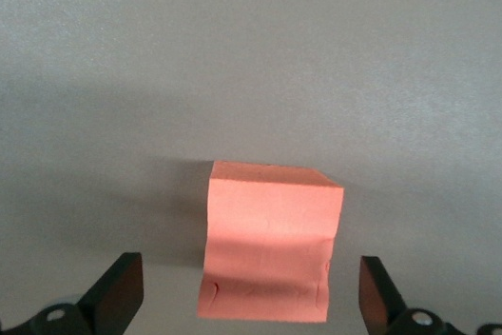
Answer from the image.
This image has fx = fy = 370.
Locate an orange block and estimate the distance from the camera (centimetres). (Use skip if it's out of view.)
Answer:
x=271, y=241, 15.9 centimeters
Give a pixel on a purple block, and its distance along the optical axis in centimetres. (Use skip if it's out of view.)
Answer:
skip
